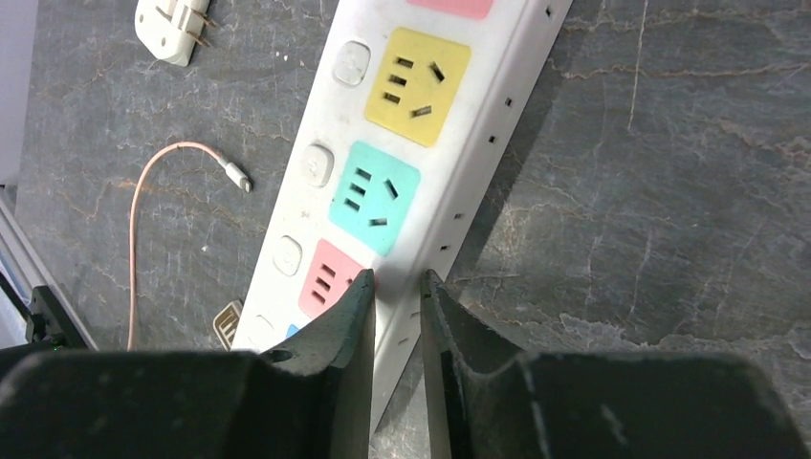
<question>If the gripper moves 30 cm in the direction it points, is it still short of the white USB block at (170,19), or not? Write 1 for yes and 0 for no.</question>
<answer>0</answer>
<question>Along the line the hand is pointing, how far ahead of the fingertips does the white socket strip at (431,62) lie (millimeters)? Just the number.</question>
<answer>49</answer>
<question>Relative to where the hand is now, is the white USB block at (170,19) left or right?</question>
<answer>left</answer>
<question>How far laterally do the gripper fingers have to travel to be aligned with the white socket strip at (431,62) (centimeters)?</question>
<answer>1.1 right</answer>
